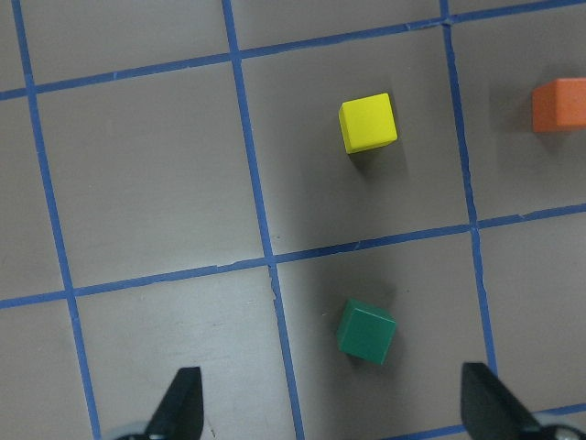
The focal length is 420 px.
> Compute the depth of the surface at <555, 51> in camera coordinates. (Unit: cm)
Around 48.6 cm
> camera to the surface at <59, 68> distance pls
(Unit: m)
Around 0.485 m
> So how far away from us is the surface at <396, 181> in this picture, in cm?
Around 49.3 cm
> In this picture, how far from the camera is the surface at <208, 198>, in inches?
Around 19.4 in
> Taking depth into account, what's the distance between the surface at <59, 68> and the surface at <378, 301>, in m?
Around 0.458 m
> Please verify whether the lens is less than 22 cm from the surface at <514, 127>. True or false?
False
